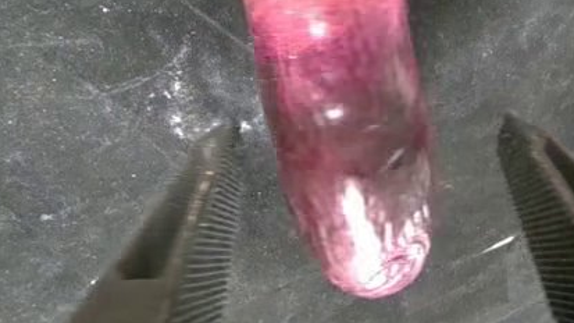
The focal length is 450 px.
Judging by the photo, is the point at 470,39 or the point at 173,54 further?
the point at 470,39

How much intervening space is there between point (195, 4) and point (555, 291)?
10.6 centimetres

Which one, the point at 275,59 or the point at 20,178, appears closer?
the point at 275,59

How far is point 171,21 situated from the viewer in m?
0.12

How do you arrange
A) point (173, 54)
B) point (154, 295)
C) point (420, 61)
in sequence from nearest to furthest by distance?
point (154, 295), point (173, 54), point (420, 61)

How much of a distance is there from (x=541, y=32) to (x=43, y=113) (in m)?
0.16

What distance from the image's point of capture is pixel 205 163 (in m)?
0.11

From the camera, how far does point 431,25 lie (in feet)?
0.45

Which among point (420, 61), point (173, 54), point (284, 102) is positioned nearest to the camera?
point (284, 102)

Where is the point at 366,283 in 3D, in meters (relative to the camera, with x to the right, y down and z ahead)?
(0.021, 0.032, 0.118)

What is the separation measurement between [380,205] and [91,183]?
0.271 feet

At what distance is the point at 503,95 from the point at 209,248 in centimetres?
12.4

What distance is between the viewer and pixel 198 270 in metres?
0.09

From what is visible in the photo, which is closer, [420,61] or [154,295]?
[154,295]

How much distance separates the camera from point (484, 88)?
15.5 cm

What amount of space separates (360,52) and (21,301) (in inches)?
5.15

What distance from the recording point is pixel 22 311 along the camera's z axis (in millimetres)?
151

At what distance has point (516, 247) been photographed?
0.699ft

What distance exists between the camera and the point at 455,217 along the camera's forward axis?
18.8cm

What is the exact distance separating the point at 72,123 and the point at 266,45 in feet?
0.20

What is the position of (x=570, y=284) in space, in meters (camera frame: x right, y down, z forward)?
(0.054, 0.024, 0.081)

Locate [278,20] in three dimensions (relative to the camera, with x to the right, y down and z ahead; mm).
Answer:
(-1, -29, 91)

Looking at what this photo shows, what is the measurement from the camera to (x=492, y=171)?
0.18 metres
